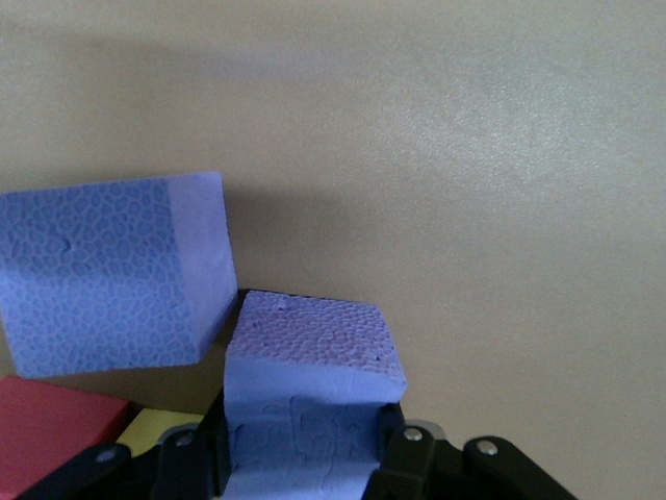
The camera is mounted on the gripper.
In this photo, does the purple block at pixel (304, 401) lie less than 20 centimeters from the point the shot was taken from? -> yes
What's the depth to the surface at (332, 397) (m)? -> 0.12 meters
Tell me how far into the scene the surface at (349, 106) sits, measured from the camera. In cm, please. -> 17 centimeters
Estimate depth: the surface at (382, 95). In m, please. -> 0.17 meters
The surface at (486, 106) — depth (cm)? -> 17 centimeters
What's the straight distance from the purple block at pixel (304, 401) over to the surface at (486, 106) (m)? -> 0.14 meters
